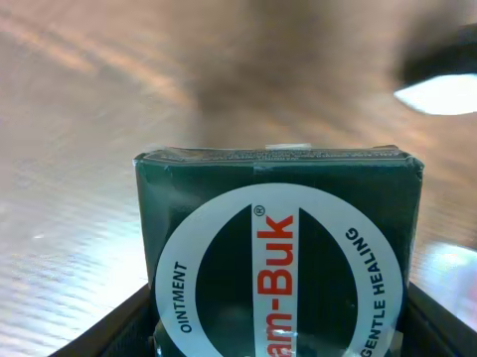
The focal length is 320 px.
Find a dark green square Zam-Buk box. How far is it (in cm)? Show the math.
Location: (278, 226)
Endpoints: (145, 253), (410, 251)
Size in the image = sqrt((410 - 145)^2 + (253 - 251)^2) = 265 px
Actual size: about 5.8 cm
Distance = focal length * actual size / size in the image = 320 * 5.8 / 265 = 7.0 cm
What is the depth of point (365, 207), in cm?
6.7
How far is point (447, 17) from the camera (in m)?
0.236
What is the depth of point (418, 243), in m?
0.241
